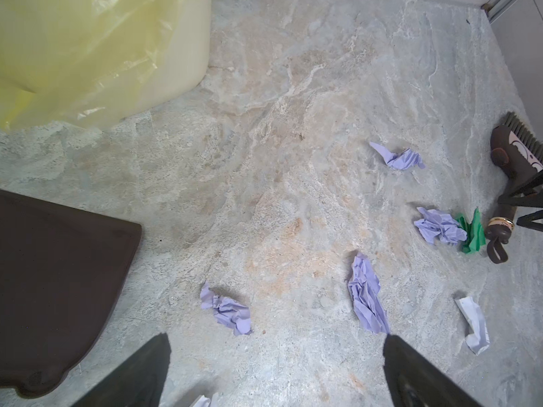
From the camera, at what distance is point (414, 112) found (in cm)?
39.1

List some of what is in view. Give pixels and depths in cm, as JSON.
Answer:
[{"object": "dark brown flat dustpan", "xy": [38, 282], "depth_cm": 21.1}]

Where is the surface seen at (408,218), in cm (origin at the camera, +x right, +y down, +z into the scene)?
(20.0, 2.2, 32.8)

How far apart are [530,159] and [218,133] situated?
547 mm

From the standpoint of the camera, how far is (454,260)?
328mm

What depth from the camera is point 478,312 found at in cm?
30.6

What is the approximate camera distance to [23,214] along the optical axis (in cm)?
22.3

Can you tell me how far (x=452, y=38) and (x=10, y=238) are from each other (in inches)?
29.46

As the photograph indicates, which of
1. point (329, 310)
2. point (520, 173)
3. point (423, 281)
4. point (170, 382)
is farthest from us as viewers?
point (520, 173)

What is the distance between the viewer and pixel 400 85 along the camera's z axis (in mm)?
401

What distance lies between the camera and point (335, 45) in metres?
0.388

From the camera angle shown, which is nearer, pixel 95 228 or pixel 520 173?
pixel 95 228

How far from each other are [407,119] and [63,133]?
0.470 metres

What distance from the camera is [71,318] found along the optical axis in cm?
20.8

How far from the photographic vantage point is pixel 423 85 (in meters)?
0.415

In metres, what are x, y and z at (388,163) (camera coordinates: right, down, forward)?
(0.172, -0.054, 0.336)

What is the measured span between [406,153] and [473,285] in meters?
0.208

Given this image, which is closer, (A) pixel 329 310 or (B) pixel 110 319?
(B) pixel 110 319
